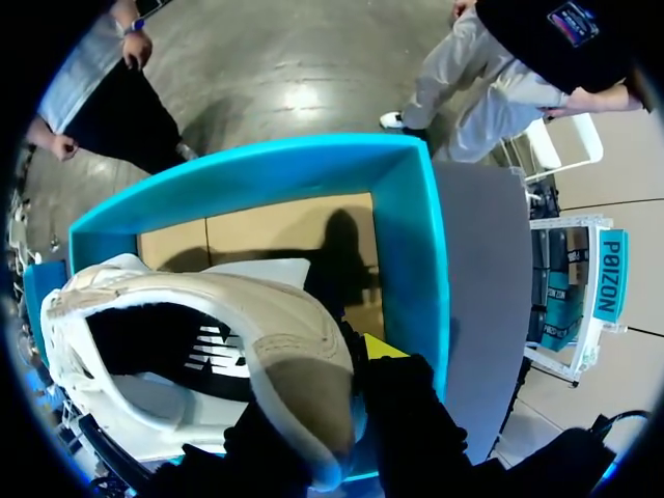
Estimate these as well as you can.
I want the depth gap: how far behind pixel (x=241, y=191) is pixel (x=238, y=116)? 31.1 inches
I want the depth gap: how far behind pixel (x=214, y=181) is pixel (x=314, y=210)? 4.6 inches
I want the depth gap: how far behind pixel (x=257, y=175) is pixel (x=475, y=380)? 6.0 inches
